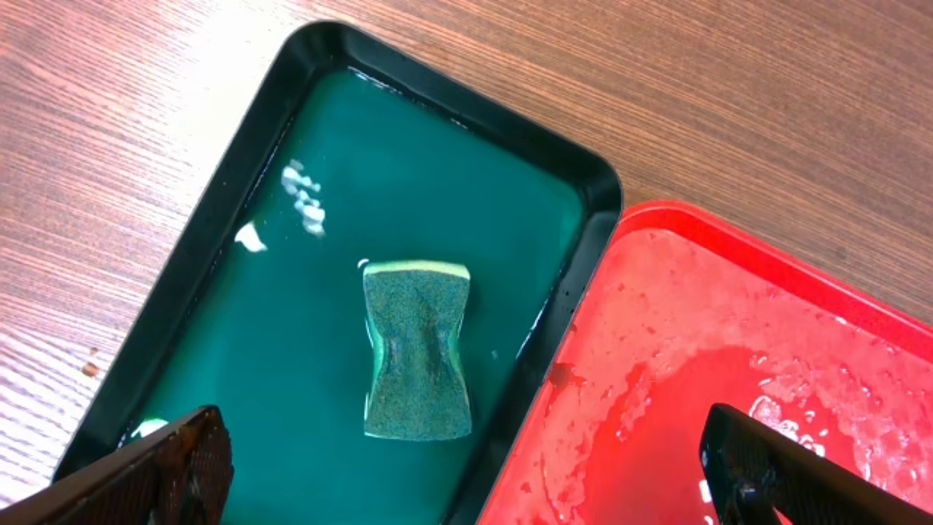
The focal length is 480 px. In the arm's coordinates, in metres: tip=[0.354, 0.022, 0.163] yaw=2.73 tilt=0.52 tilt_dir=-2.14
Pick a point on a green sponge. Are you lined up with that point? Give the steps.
Green sponge: at (419, 350)
Going straight down, the gripper lands at: (439, 347)
Gap right in the image ≈ -0.010 m
Gap up in the image ≈ -0.002 m
Image right, in the arm's axes = (cos(yaw), sin(yaw)) = (cos(2.73), sin(2.73)) = (-0.916, 0.400)
Image up, in the arm's axes = (-sin(yaw), cos(yaw)) = (-0.400, -0.916)
Move = gap right × image right + gap up × image up = -0.010 × (-0.916, 0.400) + (-0.002) × (-0.400, -0.916) = (0.010, -0.002) m
Goal = tip + move = (0.354, 0.022) + (0.010, -0.002) = (0.364, 0.020) m
Length of the move = √(0.010² + (-0.002)²) = 0.010 m
Lined up (within 0.02 m)? 0.010 < 0.02, so yes
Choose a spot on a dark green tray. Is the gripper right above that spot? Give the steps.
Dark green tray: at (321, 292)
Going straight down, the gripper lands at: (439, 347)
Gap right in the image ≈ -0.064 m
Gap up in the image ≈ 0.027 m
Image right, in the arm's axes = (cos(yaw), sin(yaw)) = (cos(2.73), sin(2.73)) = (-0.916, 0.400)
Image up, in the arm's axes = (-sin(yaw), cos(yaw)) = (-0.400, -0.916)
Move = gap right × image right + gap up × image up = -0.064 × (-0.916, 0.400) + 0.027 × (-0.400, -0.916) = (0.048, -0.050) m
Goal = tip + move = (0.354, 0.022) + (0.048, -0.050) = (0.402, -0.028) m
Length of the move = √(0.048² + (-0.050)²) = 0.069 m
Lined up (within 0.02 m)? 0.069 ≥ 0.02, so no
